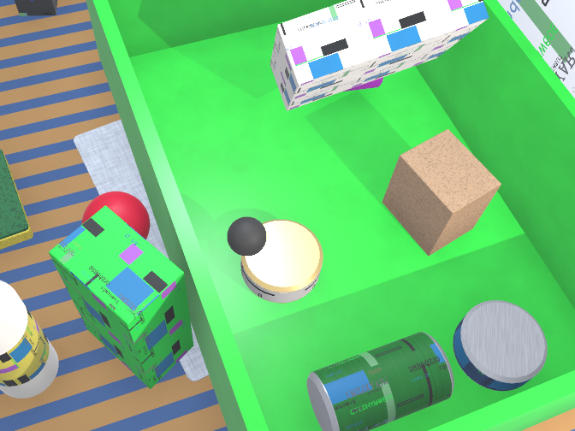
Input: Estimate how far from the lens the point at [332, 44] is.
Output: 61.3 cm
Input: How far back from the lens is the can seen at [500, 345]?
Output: 64.1 cm
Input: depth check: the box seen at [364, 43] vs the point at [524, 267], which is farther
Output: the point at [524, 267]
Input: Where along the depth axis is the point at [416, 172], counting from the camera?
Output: 66.9 cm
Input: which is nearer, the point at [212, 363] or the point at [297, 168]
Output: the point at [212, 363]
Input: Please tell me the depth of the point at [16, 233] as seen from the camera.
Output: 68.3 cm
